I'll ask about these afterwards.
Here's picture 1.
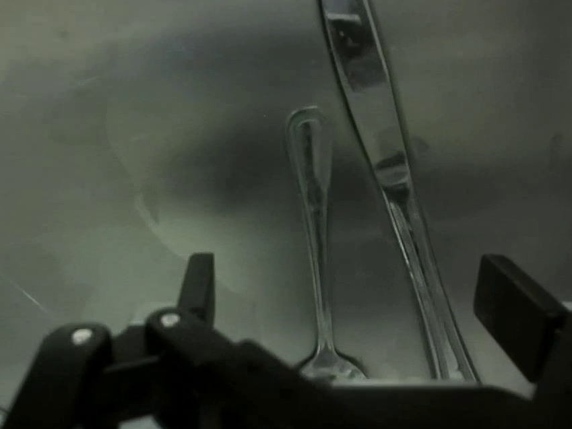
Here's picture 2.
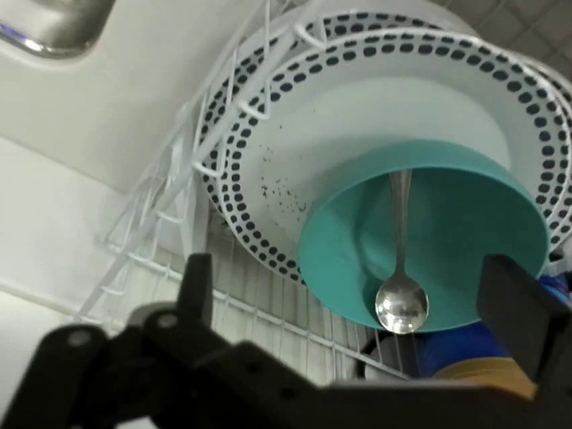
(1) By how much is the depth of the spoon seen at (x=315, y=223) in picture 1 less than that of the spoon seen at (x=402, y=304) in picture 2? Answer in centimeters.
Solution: 21.3 centimeters
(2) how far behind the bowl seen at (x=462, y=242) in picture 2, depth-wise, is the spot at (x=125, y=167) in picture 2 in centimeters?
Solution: 8.9 centimeters
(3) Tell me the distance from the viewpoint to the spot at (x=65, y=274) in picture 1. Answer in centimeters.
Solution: 19.8 centimeters
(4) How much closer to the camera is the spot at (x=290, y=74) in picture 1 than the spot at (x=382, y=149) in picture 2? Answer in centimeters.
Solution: 18.3 centimeters
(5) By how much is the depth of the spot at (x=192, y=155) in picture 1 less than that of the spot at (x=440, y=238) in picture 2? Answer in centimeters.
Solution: 22.7 centimeters
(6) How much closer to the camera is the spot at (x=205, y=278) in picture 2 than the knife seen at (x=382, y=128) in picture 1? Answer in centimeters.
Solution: 5.7 centimeters
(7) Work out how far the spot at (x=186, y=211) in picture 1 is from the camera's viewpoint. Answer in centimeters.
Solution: 19.7 centimeters
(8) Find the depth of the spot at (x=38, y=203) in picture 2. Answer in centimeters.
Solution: 44.8 centimeters
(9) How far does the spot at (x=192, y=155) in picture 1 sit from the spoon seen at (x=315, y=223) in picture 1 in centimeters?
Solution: 5.7 centimeters
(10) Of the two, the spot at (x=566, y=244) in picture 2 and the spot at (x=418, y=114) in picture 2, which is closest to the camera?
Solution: the spot at (x=418, y=114) in picture 2
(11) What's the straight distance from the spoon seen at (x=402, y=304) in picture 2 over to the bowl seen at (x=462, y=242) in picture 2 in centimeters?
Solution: 6.9 centimeters
